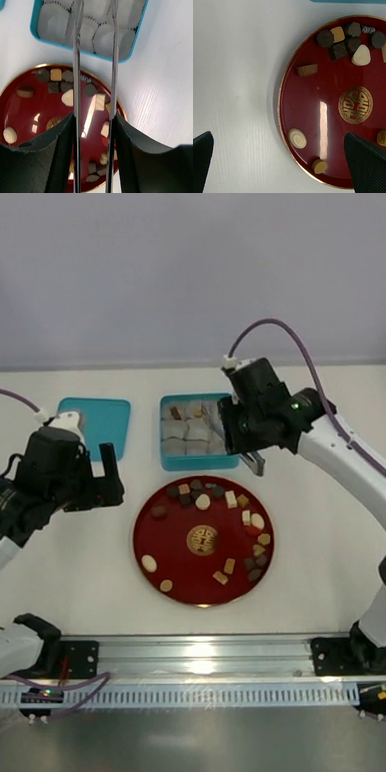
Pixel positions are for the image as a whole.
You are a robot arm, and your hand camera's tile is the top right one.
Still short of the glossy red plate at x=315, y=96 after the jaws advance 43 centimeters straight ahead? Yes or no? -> No.
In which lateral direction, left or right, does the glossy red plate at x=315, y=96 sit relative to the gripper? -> Right.
